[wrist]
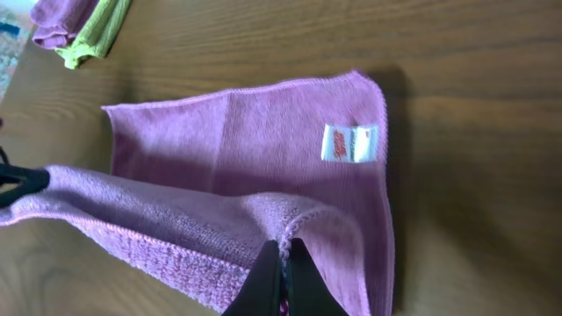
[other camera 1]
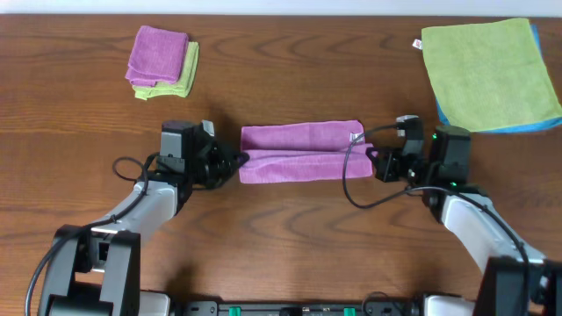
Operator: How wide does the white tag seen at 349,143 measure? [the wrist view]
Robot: about 2.3 cm
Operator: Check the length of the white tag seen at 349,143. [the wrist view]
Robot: about 3.5 cm
